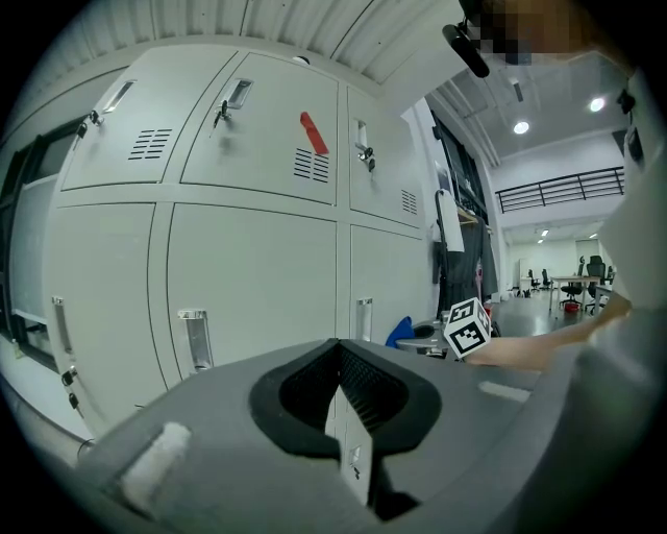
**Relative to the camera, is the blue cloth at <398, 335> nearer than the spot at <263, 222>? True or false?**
false

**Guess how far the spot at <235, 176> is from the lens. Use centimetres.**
19.4 centimetres

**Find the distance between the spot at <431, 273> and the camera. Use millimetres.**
1190 millimetres

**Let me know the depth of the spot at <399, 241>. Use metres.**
0.371 metres

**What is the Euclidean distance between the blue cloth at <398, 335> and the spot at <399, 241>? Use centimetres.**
22.5 centimetres

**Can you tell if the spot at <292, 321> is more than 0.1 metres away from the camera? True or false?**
true

